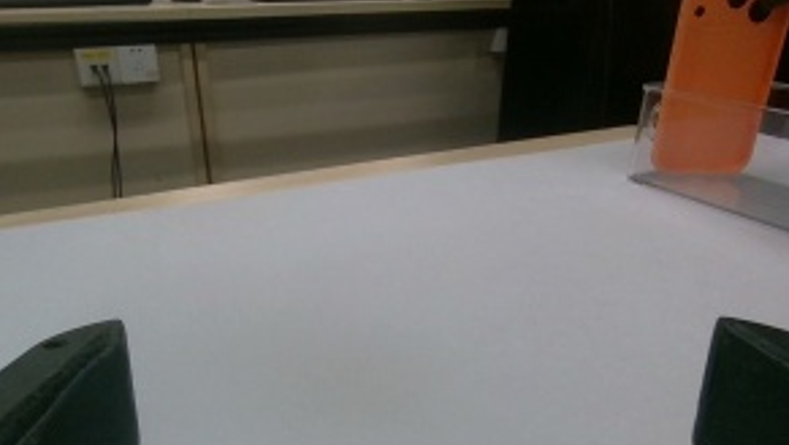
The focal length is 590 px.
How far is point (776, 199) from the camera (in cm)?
41.0
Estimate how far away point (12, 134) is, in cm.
127.7
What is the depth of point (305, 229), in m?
0.389
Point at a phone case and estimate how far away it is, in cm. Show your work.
Location: (733, 31)
Edges: (668, 66), (769, 87)
Span in pixels = √((769 - 668)² + (87 - 66)²) = 103 px
Actual span ≈ 7.4 cm
Depth = focal length × actual span / span in pixels = 590 × 7.4 / 103 = 42.4 cm
